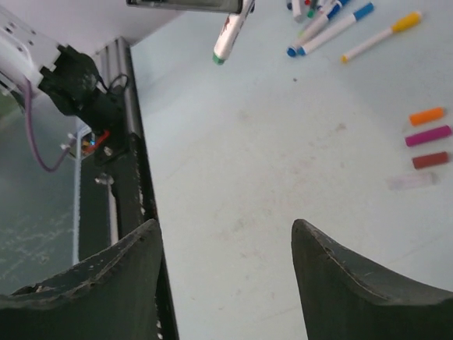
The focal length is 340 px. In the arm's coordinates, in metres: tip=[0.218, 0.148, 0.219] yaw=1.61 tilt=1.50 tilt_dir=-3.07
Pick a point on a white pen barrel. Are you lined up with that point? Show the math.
White pen barrel: at (386, 33)
Going straight down, the gripper lands at: (324, 325)
Error right in the picture ≈ 0.145 m
Error up in the picture ≈ 0.352 m
Picture right, in the arm's axes = (cos(yaw), sin(yaw)) = (cos(1.61), sin(1.61)) = (-0.039, 0.999)
Picture up, in the arm's axes = (-sin(yaw), cos(yaw)) = (-0.999, -0.039)
Move = error right × picture right + error up × picture up = 0.145 × (-0.039, 0.999) + 0.352 × (-0.999, -0.039) = (-0.357, 0.131) m
New position = tip + move = (0.218, 0.148) + (-0.357, 0.131) = (-0.139, 0.279) m
Length of the move = √((-0.357)² + 0.131²) = 0.380 m
Lined up (within 0.02 m)? 0.380 ≥ 0.02, so no
